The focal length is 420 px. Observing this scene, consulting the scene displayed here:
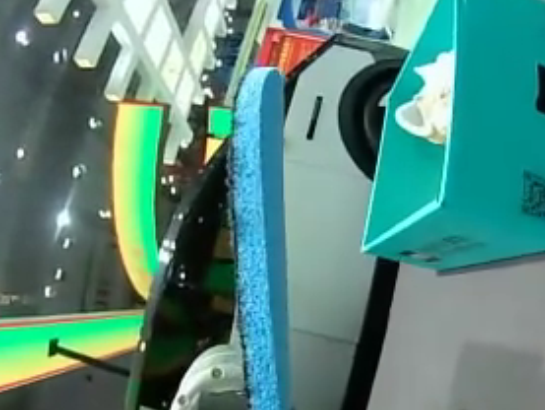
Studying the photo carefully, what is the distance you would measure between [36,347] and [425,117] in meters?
6.93

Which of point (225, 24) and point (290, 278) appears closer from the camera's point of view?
point (290, 278)

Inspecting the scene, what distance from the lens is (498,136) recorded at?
33.3cm

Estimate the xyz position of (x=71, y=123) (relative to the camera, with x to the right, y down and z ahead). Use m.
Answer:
(-3.401, -1.510, 6.509)

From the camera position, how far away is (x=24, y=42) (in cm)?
534.9

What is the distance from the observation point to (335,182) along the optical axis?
8.942 feet

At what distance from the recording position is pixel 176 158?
7.15 meters

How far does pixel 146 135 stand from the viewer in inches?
275.66

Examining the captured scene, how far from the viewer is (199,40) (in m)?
7.63

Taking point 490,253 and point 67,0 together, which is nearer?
point 490,253

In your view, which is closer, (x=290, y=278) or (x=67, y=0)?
(x=290, y=278)

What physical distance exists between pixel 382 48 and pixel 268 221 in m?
3.25

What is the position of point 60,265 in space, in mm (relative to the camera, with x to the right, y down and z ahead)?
(-3663, 912, 6487)

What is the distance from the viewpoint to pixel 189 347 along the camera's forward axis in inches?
103.16

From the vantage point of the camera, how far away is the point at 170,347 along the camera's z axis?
2.60 metres

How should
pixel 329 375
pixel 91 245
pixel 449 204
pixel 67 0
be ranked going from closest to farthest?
pixel 449 204 → pixel 329 375 → pixel 67 0 → pixel 91 245

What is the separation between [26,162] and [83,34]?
8.053 ft

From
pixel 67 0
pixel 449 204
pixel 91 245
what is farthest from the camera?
pixel 91 245

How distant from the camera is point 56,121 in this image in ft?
20.32

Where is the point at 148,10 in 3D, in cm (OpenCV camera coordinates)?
(-236.6, -385.4, 728.8)

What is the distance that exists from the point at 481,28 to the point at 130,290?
24.254 feet

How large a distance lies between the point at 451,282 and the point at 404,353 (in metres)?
0.22

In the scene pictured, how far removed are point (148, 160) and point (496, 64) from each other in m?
7.01
